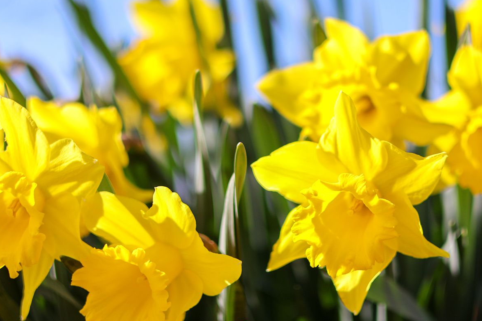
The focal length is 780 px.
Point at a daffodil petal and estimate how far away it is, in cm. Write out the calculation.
Pixel: (293, 170)
Endpoints: (253, 173), (337, 165)
Apparent size = √((337 − 253)² + (173 − 165)²) = 84 px
Actual size ≈ 3.7 cm
Depth = focal length × actual size ÷ apparent size = 780 × 3.7 ÷ 84 = 34.4 cm
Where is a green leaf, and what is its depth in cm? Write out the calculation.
Pixel: (202, 166)
Endpoints: (195, 71), (210, 237)
Apparent size = √((210 − 195)² + (237 − 71)²) = 167 px
Actual size ≈ 8.8 cm
Depth = focal length × actual size ÷ apparent size = 780 × 8.8 ÷ 167 = 41.1 cm
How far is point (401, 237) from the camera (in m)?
0.34
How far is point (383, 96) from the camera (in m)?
0.40
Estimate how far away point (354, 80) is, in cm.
41.1
